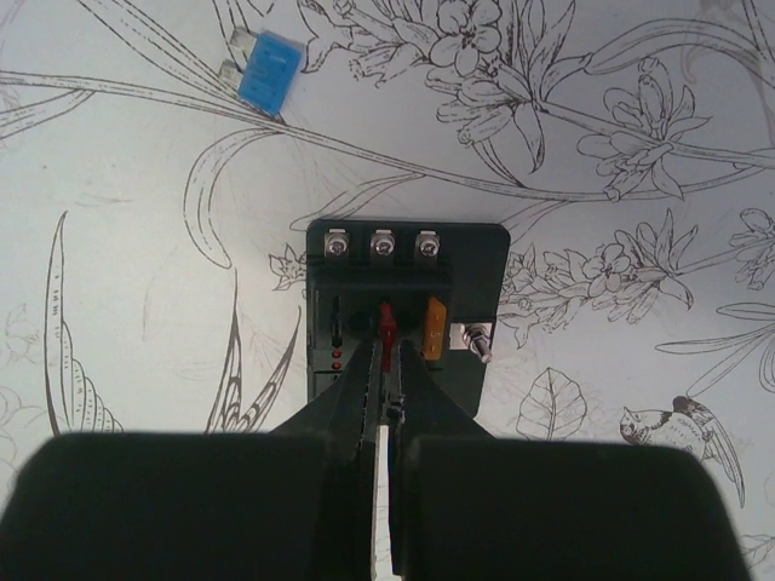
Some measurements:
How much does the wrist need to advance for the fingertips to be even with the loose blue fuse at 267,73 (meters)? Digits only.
0.052
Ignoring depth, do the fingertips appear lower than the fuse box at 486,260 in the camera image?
yes
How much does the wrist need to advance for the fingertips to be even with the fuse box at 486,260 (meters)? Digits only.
0.035
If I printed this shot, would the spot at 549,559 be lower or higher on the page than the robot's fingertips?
lower
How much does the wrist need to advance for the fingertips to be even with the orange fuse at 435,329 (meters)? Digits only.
0.010
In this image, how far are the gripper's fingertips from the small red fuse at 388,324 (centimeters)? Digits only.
0.9
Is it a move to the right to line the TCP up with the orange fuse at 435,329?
yes
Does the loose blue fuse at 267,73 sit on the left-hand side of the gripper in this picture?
yes
